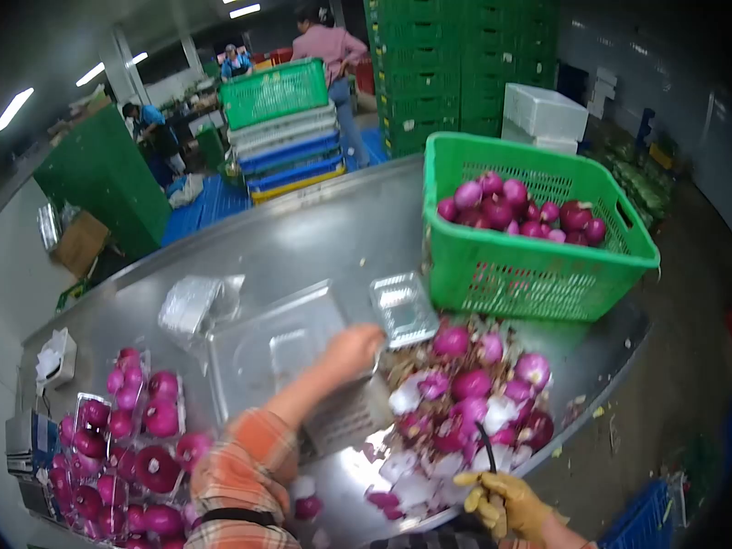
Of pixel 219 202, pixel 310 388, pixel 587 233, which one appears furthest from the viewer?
pixel 219 202

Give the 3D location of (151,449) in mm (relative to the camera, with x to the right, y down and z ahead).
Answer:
(-437, 365, 367)

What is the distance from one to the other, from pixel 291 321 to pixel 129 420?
1.561 ft

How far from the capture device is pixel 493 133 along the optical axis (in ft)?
6.991

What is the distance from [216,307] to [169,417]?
1.053 ft

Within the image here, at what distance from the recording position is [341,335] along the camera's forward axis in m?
0.409

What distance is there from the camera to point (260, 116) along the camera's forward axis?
3.929 ft

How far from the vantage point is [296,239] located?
35.50 inches

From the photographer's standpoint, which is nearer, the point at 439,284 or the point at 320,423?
the point at 320,423

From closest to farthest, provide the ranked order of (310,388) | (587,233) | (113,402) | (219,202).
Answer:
(310,388) → (113,402) → (587,233) → (219,202)

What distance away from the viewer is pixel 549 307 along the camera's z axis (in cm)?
58.2

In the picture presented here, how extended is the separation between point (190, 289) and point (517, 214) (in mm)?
931

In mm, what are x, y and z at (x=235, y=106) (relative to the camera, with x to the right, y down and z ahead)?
(-653, -872, 1141)

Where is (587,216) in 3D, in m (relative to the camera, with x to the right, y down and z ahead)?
(0.677, -0.178, 0.643)

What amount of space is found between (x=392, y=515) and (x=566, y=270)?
23.63 inches

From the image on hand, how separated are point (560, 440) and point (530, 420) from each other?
0.382 ft

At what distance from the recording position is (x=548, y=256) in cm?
46.6

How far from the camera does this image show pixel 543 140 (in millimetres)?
1659

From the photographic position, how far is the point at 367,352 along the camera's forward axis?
0.407 m

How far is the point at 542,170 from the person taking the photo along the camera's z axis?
70.7 centimetres

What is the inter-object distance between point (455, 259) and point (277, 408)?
0.404 meters

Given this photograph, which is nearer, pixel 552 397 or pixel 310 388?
pixel 310 388

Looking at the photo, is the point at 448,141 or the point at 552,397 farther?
the point at 448,141
